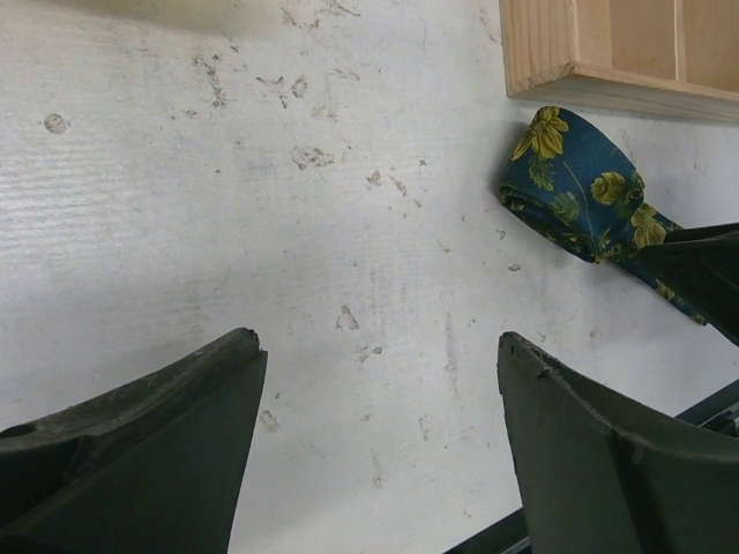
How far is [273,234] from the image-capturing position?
228 mm

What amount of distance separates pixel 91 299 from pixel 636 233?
357 mm

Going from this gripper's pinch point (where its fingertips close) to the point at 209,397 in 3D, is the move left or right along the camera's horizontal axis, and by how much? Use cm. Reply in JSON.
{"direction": "left", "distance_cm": 3.7}

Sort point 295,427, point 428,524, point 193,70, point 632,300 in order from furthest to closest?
point 632,300 → point 428,524 → point 295,427 → point 193,70

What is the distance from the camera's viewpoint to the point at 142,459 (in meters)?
0.082

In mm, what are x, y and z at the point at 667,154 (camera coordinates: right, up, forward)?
(252, 104, 408)

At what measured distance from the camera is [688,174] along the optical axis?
427 mm

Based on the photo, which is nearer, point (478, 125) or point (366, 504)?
point (366, 504)

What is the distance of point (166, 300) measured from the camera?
0.205 meters

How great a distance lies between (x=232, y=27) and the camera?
0.218 meters

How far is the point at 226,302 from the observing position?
0.715 ft

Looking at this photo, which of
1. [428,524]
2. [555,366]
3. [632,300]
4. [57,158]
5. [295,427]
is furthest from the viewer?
[632,300]

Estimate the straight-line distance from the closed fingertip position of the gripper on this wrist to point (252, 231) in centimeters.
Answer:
10.0

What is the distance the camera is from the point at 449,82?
0.923 ft

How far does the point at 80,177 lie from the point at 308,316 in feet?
0.354

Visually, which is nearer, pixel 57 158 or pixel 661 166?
pixel 57 158

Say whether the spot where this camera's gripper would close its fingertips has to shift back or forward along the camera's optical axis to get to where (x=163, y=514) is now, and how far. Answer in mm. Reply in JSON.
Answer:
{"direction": "back", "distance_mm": 61}

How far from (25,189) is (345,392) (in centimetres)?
15.6

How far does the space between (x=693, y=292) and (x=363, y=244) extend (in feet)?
0.654

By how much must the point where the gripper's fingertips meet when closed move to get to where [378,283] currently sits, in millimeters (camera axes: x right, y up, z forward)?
(2, 15, 109)

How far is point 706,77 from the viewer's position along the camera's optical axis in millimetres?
397

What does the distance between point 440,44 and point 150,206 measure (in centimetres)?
17.9

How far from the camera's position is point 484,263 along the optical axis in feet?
0.975

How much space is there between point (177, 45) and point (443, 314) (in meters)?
0.182

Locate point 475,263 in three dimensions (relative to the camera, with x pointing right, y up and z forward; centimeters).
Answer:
(6.3, 0.8, 29.3)

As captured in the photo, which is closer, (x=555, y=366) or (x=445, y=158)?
(x=555, y=366)

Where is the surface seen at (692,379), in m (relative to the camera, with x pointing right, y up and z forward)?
(0.293, -0.093, 0.435)
